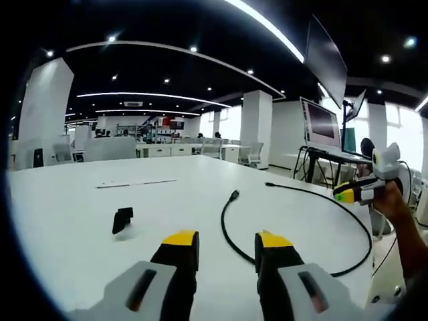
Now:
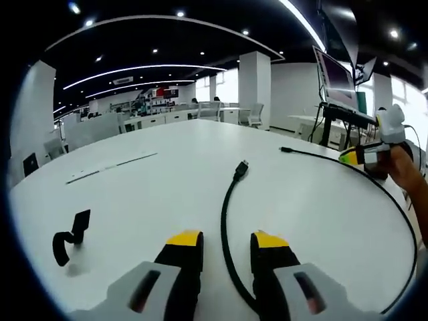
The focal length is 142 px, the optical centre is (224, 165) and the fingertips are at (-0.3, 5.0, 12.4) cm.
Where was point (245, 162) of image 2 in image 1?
[237, 190]
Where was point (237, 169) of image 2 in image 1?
[232, 194]
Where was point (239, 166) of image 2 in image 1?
[233, 192]
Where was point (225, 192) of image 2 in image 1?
[222, 208]
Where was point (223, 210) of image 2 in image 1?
[222, 220]
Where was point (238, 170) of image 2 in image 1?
[233, 194]
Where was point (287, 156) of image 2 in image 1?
[271, 189]
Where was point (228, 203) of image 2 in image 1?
[224, 216]
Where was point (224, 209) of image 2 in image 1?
[222, 219]
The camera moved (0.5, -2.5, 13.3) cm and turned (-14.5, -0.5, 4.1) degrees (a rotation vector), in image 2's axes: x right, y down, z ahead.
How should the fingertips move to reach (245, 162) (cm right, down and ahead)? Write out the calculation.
Match in image 1: (237, 190)
Lens distortion: small
With the camera's turn undone = (237, 190) rotated by (14.5, 0.5, -4.1) degrees = (239, 153)
Shift in y = 153 - 162 = -9 px, too small to triangulate
Estimated depth: about 24.8 cm
Right of the camera = (x - centre x) * depth / focal length = (245 - 224) * 24.8 / 142 = 3.7 cm
Down from the camera = (y - centre y) * depth / focal length = (162 - 165) * 24.8 / 142 = -0.5 cm
From the fingertips = (right, down, depth) - fingertips = (3.7, -0.5, 24.8) - (-0.3, 5.0, 12.4) = (4.0, -5.5, 12.4) cm
If I closed now, would that point be between the fingertips? no
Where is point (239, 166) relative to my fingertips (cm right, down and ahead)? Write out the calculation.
Match in image 1: (233, 192)
Lens distortion: too large to triangulate
Estimated depth: about 23.1 cm
Right of the camera = (x - centre x) * depth / focal length = (239 - 224) * 23.1 / 142 = 2.4 cm
Down from the camera = (y - centre y) * depth / focal length = (166 - 165) * 23.1 / 142 = 0.2 cm
From the fingertips = (right, down, depth) - fingertips = (2.4, 0.2, 23.1) - (-0.3, 5.0, 12.4) = (2.7, -4.8, 10.7) cm
If I closed now, would that point be between the fingertips? no
